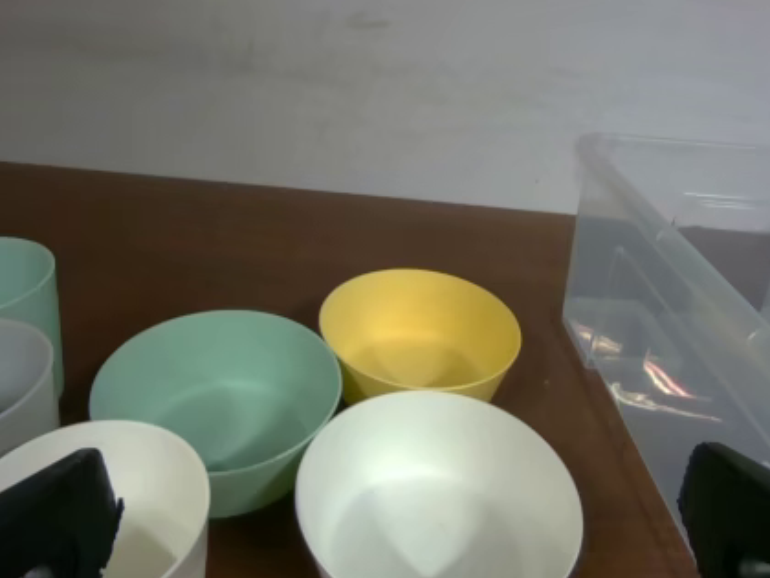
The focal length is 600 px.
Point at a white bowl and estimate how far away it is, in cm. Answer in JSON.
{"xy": [442, 507], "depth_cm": 28.8}
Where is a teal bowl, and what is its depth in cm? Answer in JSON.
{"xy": [226, 375], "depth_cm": 34.7}
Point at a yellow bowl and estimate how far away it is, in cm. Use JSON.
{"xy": [422, 333], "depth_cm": 40.9}
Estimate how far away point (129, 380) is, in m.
0.305
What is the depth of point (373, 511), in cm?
28.0
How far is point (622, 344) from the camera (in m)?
0.346
